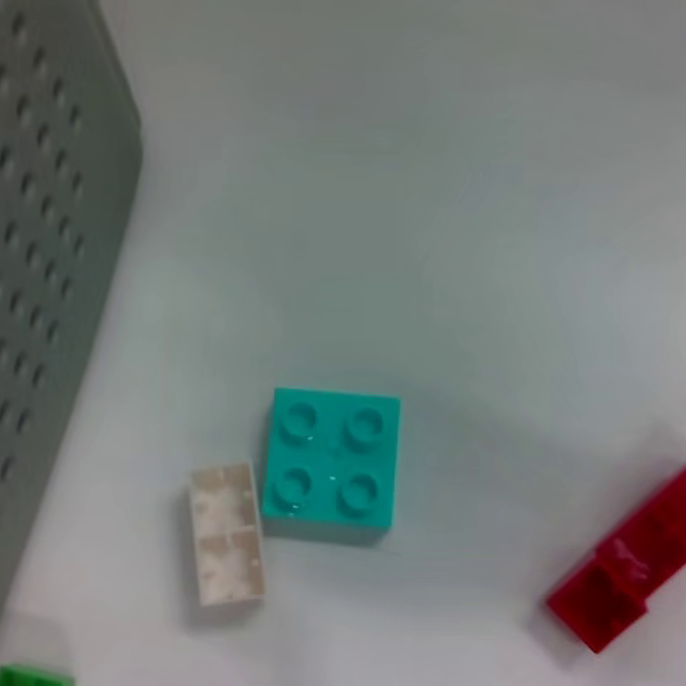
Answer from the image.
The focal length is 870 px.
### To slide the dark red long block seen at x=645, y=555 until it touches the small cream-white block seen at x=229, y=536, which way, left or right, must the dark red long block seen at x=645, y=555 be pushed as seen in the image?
left

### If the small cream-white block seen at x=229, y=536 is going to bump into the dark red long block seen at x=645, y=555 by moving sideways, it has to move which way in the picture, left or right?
right

